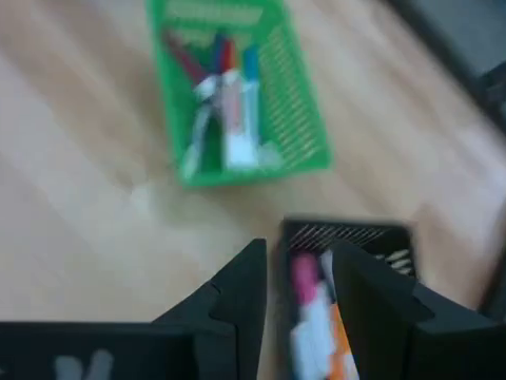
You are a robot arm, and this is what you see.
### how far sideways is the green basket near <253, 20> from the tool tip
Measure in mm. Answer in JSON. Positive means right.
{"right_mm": -26}

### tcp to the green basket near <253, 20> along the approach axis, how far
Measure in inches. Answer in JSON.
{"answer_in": 9.5}

